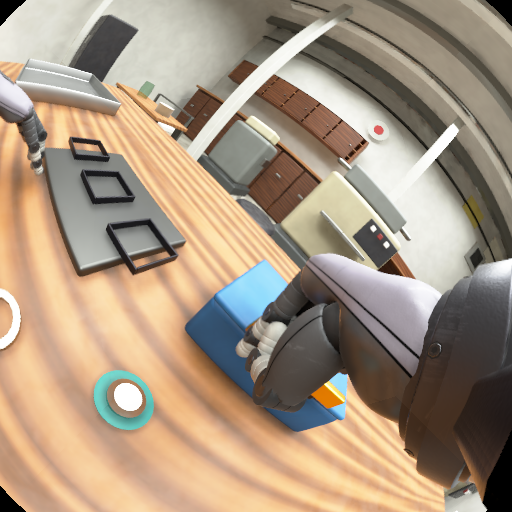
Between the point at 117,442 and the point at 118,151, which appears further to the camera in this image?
the point at 118,151

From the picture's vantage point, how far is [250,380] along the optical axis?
0.191 metres

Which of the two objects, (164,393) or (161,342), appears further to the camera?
(161,342)

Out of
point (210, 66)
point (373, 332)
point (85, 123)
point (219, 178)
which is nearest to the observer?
point (373, 332)

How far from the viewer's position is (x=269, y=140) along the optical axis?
306.4cm

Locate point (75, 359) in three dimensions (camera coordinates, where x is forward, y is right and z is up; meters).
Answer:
(0.107, -0.145, -0.083)

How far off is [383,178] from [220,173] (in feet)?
11.444

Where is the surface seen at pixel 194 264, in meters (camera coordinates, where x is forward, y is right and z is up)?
(0.306, -0.093, -0.013)

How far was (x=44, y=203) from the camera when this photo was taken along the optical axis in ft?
0.508

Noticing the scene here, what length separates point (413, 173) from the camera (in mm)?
2616

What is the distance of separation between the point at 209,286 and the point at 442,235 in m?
5.498

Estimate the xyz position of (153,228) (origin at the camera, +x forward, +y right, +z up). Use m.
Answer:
(0.260, -0.141, 0.038)

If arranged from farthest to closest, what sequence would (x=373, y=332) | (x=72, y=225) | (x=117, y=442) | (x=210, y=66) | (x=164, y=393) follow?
(x=210, y=66), (x=72, y=225), (x=164, y=393), (x=117, y=442), (x=373, y=332)

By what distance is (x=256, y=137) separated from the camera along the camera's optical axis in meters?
3.020

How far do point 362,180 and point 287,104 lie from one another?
2.702 metres

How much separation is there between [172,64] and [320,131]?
3880mm

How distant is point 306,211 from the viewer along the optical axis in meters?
2.828

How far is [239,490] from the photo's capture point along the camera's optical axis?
0.102 m

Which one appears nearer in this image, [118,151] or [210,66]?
[118,151]

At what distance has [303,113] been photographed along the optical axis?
3654 mm

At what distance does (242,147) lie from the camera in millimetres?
3139

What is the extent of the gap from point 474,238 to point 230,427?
6.224 meters

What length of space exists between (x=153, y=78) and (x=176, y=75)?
64.0 cm
